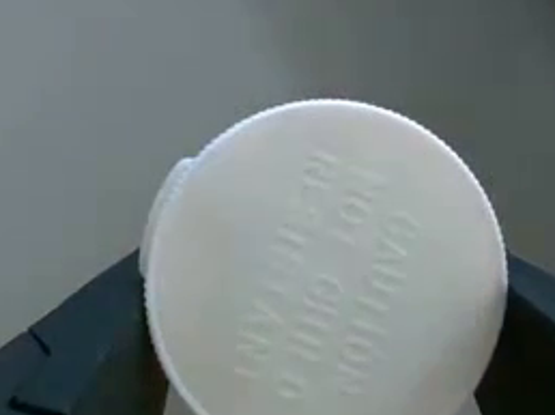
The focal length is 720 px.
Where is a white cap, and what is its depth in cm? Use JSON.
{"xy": [323, 263], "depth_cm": 7.9}
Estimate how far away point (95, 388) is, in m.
0.07
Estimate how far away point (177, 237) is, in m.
0.08
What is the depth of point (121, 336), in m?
0.08
